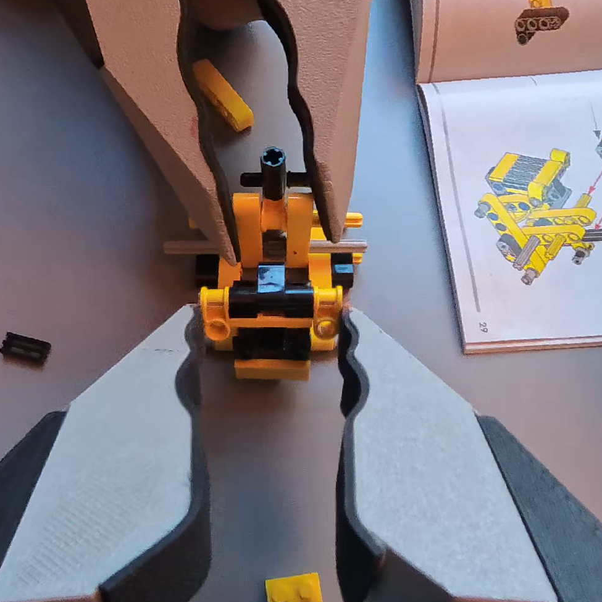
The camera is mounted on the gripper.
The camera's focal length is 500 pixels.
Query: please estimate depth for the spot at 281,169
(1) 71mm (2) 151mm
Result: 2
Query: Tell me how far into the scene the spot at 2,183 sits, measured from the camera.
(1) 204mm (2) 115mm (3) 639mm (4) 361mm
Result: 1
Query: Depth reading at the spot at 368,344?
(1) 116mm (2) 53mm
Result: 1
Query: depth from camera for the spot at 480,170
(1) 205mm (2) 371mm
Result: 1
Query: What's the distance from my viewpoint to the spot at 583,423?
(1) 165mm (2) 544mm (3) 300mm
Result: 1
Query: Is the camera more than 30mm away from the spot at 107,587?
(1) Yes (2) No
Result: 1
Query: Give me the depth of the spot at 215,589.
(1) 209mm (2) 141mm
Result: 2
